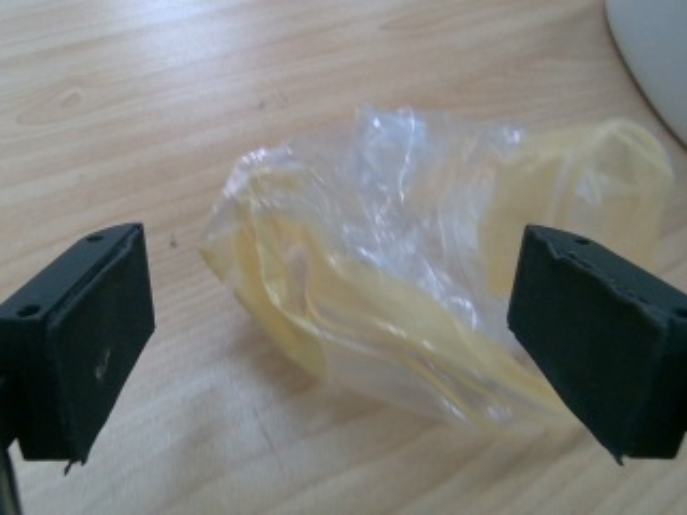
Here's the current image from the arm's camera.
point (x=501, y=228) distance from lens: 0.179m
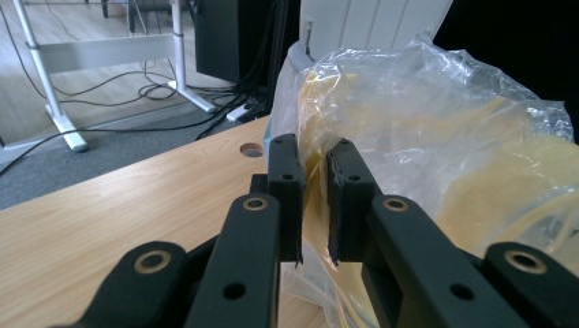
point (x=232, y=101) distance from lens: 1.983m
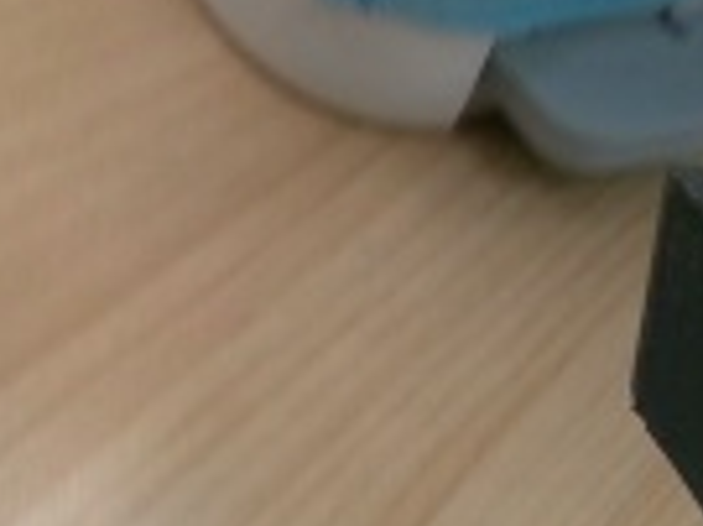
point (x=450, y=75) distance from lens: 0.264m
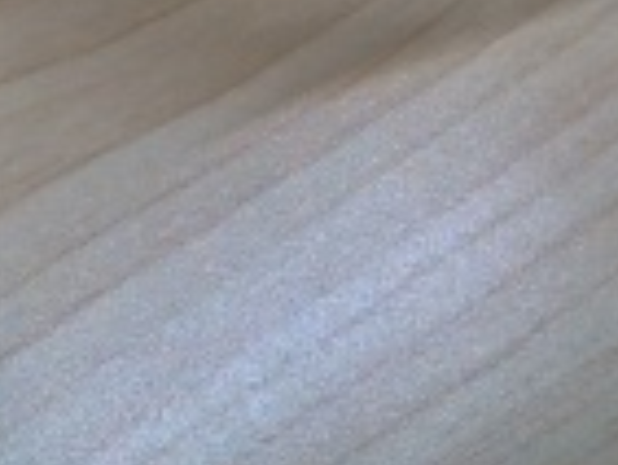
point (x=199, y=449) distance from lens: 0.094m
